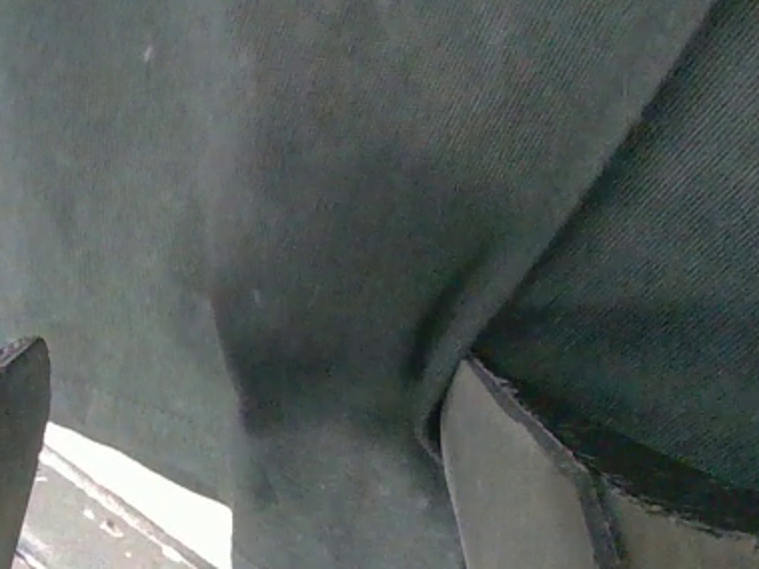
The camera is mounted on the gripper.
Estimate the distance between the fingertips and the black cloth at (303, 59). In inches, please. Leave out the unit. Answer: 2.3
